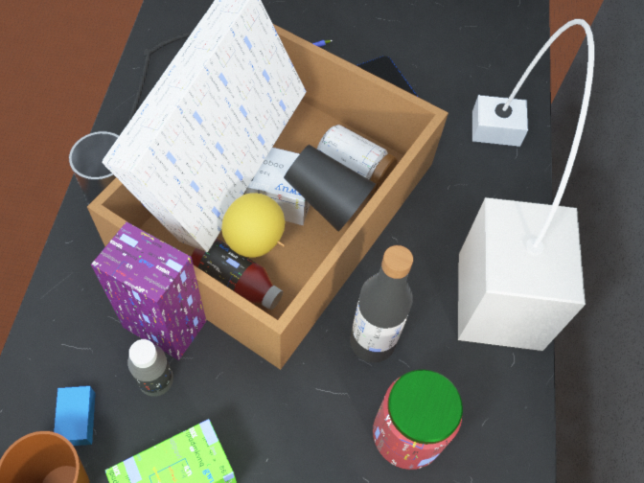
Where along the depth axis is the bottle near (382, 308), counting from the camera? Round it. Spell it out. Thirty inches.
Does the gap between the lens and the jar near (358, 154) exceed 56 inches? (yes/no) No.
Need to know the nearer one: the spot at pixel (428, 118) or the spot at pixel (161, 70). The spot at pixel (428, 118).
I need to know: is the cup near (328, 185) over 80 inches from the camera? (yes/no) No.
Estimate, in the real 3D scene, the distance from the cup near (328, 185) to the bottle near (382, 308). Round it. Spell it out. Eight inches.
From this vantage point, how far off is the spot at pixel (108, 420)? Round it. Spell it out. Thirty-three inches.
